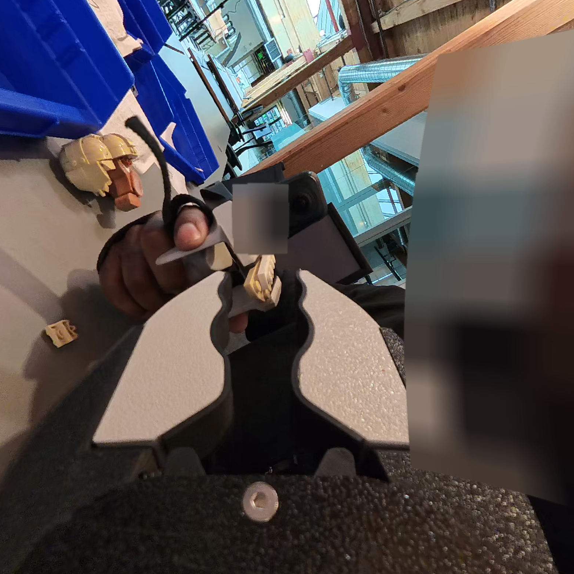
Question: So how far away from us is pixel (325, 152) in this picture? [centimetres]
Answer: 160.3

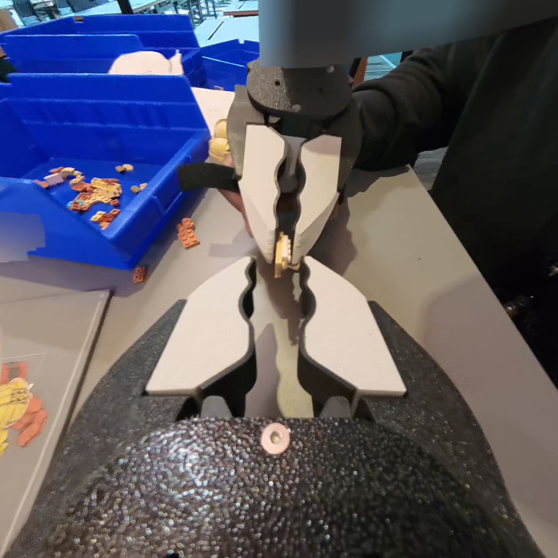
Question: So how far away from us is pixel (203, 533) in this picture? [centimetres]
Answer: 3.8

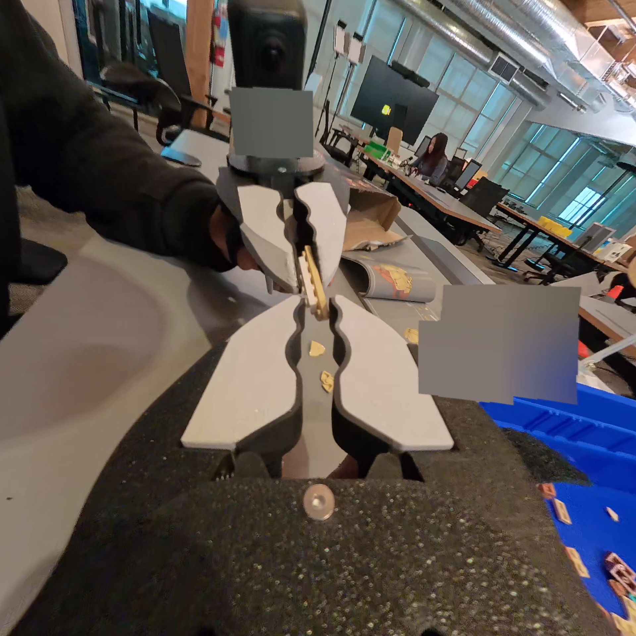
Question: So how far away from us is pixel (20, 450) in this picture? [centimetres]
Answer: 13.7

